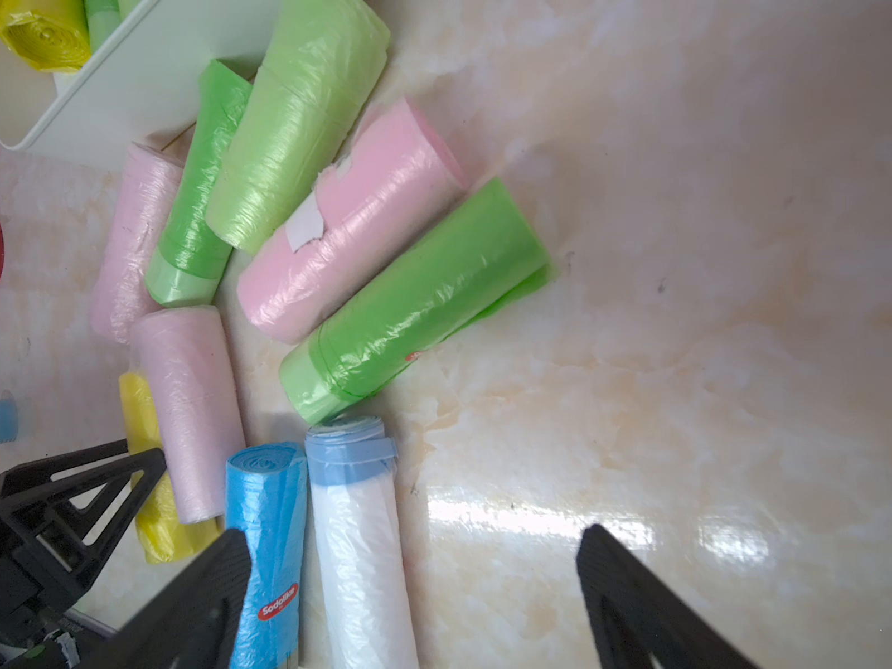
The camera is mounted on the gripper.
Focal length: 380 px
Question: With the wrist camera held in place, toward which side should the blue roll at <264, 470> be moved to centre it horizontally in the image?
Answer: right

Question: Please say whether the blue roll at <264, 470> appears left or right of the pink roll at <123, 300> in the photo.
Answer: right

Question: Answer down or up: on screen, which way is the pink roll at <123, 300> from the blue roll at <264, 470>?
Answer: up

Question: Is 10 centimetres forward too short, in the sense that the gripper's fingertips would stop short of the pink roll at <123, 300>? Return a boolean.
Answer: True

